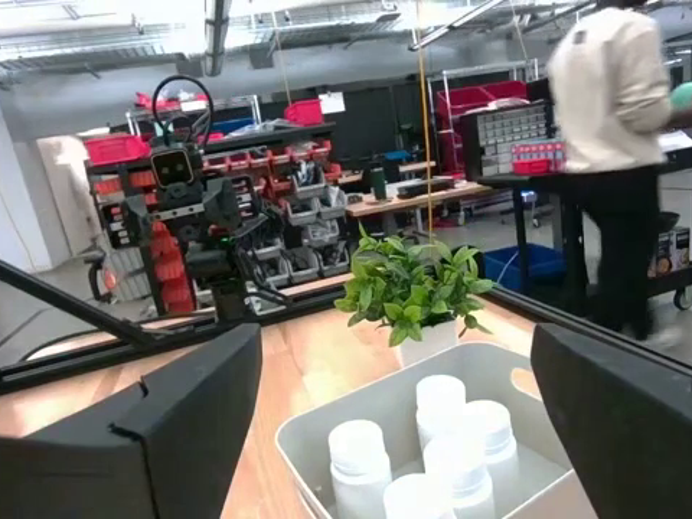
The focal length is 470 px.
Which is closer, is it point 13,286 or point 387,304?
point 387,304

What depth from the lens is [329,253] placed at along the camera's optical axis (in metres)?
2.453

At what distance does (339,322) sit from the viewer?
0.718 metres

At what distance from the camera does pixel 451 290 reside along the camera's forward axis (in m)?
0.462

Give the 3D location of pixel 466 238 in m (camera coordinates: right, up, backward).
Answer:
(1.124, 0.195, -4.342)

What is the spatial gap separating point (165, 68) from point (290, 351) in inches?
199.51

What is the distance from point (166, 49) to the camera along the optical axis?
4690 millimetres

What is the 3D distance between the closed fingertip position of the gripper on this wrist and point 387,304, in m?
0.324

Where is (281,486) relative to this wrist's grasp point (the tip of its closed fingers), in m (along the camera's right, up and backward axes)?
(-0.064, -0.167, -0.270)

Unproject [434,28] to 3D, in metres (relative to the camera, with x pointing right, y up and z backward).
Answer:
(0.954, 2.492, -4.991)

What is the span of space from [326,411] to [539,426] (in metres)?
0.164

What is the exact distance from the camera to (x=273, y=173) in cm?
233.8

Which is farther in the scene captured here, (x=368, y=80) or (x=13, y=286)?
(x=368, y=80)

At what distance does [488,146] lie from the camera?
2653 millimetres

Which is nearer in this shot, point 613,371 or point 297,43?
point 613,371

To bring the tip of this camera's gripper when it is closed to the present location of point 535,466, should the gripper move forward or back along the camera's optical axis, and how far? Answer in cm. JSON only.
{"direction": "forward", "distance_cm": 23.8}

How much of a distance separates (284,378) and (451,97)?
493.6 cm

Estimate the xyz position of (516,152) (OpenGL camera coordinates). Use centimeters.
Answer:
(84.6, 53.2, -229.5)

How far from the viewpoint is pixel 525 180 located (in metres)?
2.037

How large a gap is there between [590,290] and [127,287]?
100.04 inches

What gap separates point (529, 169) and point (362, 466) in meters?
2.048

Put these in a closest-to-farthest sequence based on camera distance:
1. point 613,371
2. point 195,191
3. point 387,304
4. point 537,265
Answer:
point 613,371 → point 387,304 → point 195,191 → point 537,265

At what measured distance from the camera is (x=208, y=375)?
0.077m

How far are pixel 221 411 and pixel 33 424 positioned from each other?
617mm

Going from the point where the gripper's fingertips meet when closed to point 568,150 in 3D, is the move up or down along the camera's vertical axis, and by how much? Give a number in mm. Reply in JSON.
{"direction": "up", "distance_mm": 473}

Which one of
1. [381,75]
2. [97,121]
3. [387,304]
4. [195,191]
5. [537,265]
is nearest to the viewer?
[387,304]

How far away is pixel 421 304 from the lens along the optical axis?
0.437m
